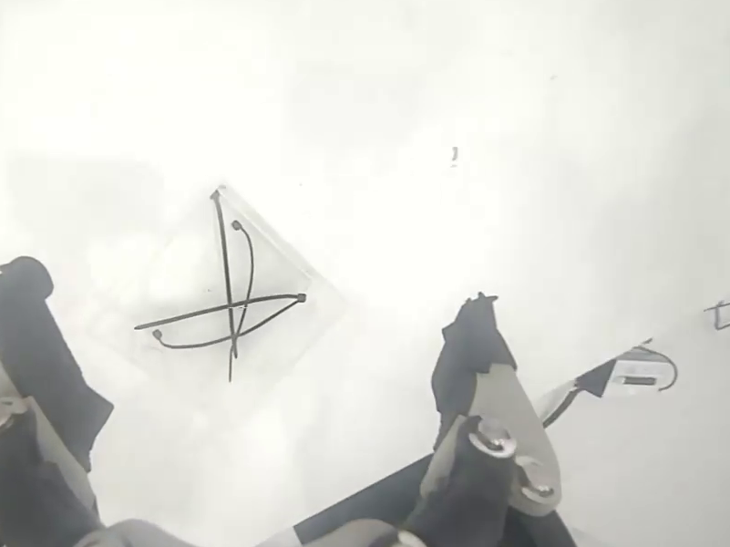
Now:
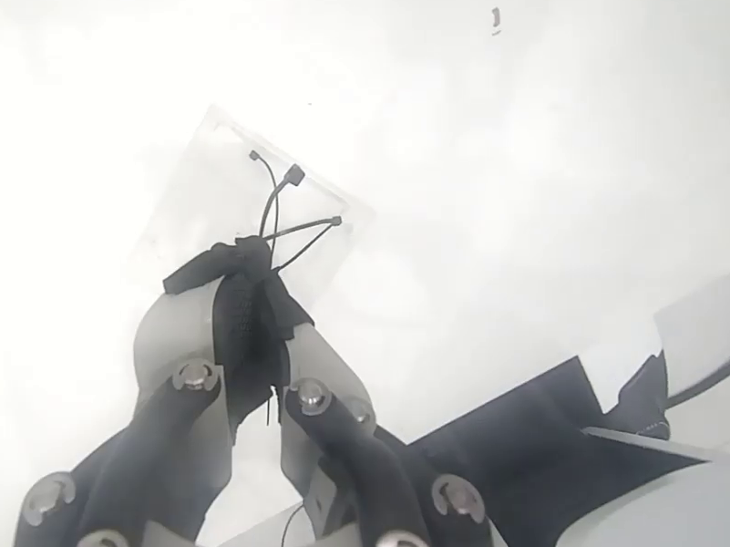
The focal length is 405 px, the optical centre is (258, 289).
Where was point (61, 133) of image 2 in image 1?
[38, 161]
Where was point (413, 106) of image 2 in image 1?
[384, 210]
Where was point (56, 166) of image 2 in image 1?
[22, 194]
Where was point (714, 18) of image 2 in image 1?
[589, 194]
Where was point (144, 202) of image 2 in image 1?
[117, 250]
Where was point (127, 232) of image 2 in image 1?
[90, 278]
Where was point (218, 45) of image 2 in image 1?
[228, 117]
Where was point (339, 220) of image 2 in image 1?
[304, 297]
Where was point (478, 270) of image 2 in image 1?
[411, 357]
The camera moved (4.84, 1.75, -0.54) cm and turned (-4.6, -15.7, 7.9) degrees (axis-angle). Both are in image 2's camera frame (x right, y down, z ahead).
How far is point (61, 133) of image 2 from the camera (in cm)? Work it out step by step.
Same point in image 1: (38, 161)
Lens distortion: small
Without the rotation = (38, 161) rotated by (4.6, 15.7, -7.9) degrees = (146, 162)
Shift in x = 146 - 61 = 85 px
Pixels from centre = 146 - 258 = -112 px
Depth = (focal length * move right - pixels from centre * move ahead) / shift = (405 * 4.84 - (-112) * (-0.54)) / 85 = (1960.2 - 60.48) / 85 = 1899.72 / 85 = 22.3 cm
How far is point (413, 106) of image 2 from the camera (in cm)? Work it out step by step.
Same point in image 1: (384, 210)
Lens distortion: small
Without the rotation = (384, 210) rotated by (4.6, 15.7, -7.9) degrees = (508, 134)
Shift in x = 508 - 413 = 95 px
Pixels from centre = 508 - 258 = 250 px
Depth = (focal length * move right - pixels from centre * move ahead) / shift = (405 * 4.84 - 250 * (-0.54)) / 95 = (1960.2 - (-135)) / 95 = 2095.2 / 95 = 22.1 cm
